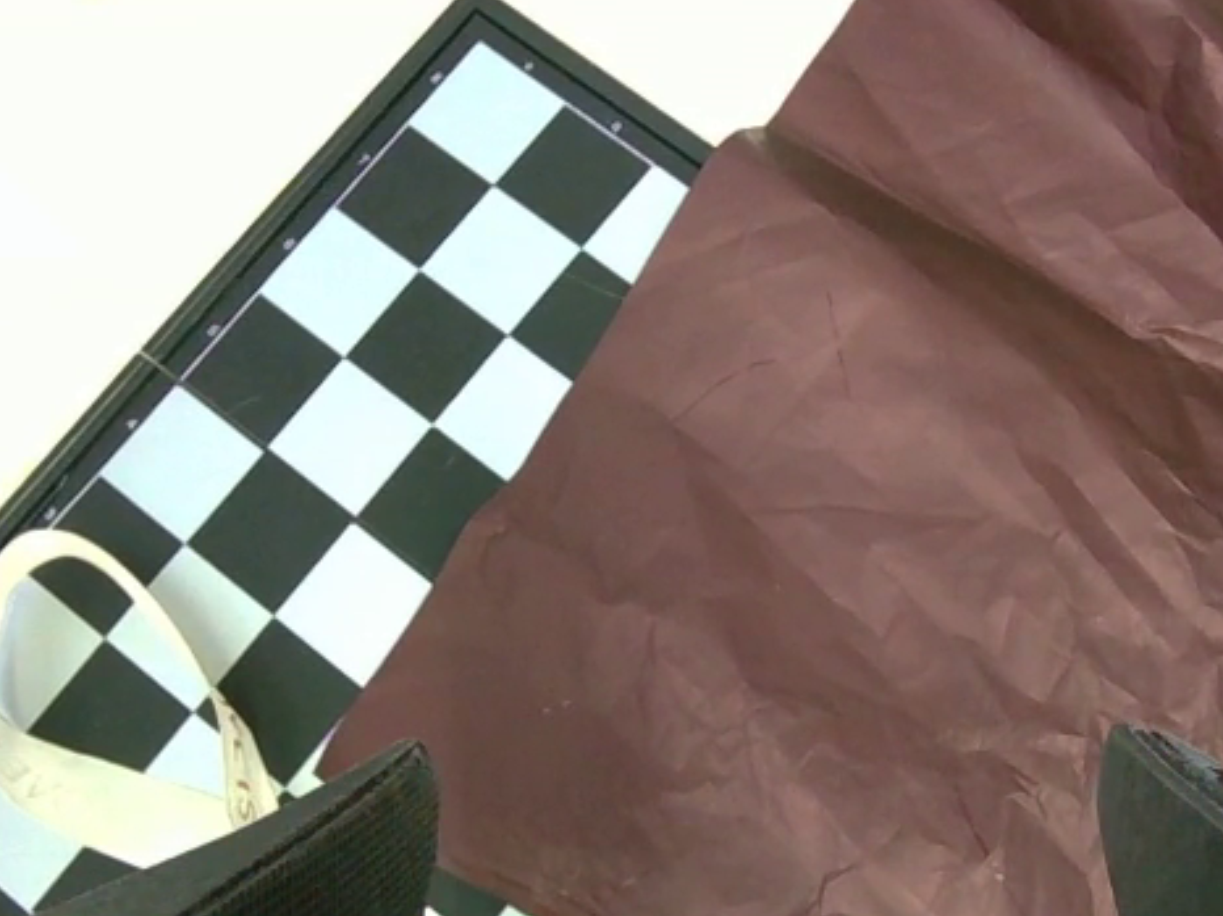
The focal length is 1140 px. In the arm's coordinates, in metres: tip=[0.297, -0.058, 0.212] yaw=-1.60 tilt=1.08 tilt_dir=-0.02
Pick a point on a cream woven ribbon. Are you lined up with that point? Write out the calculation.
Cream woven ribbon: at (140, 817)
Where the gripper would land if it went straight down: (787, 813)
Offset right in the image ≈ -0.182 m
Offset up in the image ≈ -0.002 m
Image right, in the arm's axes = (cos(yaw), sin(yaw)) = (cos(-1.60), sin(-1.60)) = (-0.029, -1.000)
Image up, in the arm's axes = (-sin(yaw), cos(yaw)) = (1.000, -0.029)
Move = offset right · image right + offset up · image up = -0.182 · (-0.029, -1.000) + (-0.002) · (1.000, -0.029) = (0.003, 0.182) m
Target = tip + move = (0.297, -0.058) + (0.003, 0.182) = (0.300, 0.124) m
Distance to move = √(0.003² + 0.182²) = 0.182 m
Lined up (within 0.02 m)? 0.182 ≥ 0.02, so no
